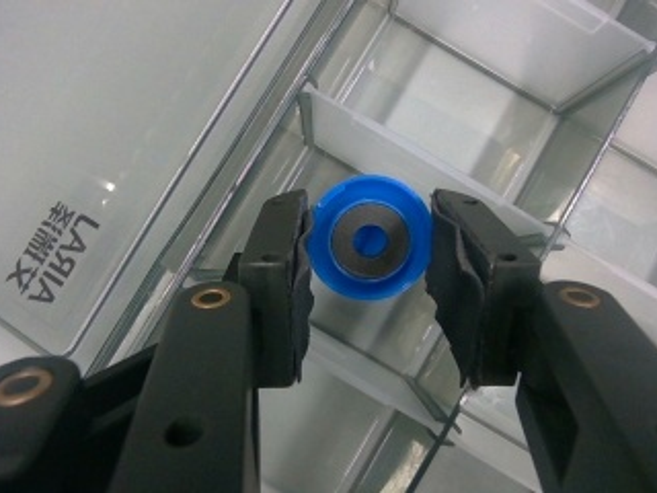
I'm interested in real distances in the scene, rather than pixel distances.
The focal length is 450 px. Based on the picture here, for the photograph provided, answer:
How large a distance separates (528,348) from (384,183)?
0.043 meters

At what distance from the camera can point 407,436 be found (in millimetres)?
130

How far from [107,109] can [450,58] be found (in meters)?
0.105

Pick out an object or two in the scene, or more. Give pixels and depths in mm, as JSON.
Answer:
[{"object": "divider", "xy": [399, 155], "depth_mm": 97}]

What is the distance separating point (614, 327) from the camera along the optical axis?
6.2cm

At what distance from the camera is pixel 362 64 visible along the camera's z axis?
13.6cm

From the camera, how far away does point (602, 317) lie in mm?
64

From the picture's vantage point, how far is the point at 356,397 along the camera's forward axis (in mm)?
130

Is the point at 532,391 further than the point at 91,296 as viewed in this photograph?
No

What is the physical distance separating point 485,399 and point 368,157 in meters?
0.079

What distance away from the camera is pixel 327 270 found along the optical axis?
0.312 feet

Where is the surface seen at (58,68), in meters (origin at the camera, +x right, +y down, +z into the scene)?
(-0.080, -0.053, 0.133)

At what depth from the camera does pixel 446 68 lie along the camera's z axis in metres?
0.137

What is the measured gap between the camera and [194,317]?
68 mm

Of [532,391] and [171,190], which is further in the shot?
[171,190]

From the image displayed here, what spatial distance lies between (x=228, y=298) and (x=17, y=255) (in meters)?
0.090

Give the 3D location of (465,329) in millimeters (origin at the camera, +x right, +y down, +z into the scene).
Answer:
(25, 15, 80)

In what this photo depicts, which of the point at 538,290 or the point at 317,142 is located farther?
the point at 317,142
